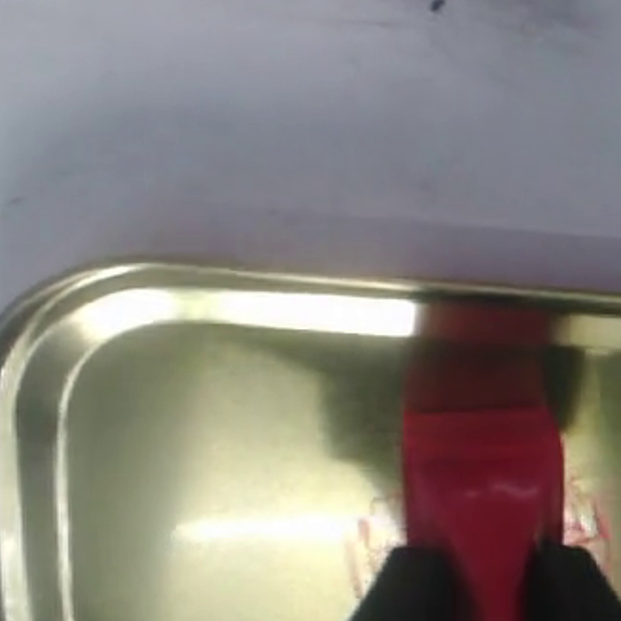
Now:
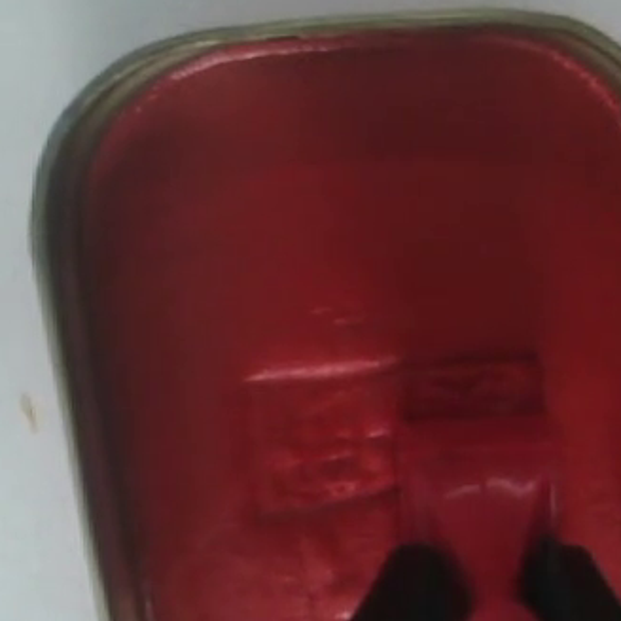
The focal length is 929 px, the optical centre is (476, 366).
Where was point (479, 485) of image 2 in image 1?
moved
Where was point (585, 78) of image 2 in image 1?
out of view
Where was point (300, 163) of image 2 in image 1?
out of view
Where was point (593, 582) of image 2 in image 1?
on the gripper
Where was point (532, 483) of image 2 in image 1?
moved
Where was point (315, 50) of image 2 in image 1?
out of view
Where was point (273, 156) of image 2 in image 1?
out of view
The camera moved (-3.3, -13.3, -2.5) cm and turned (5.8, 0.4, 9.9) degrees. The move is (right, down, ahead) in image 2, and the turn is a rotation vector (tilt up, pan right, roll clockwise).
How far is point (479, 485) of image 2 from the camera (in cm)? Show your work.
In image 1: it moved, so can't triangulate
Estimated depth ~ 10.9 cm
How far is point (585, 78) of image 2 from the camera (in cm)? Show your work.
In image 1: out of view, so can't triangulate
Estimated depth ~ 12.2 cm
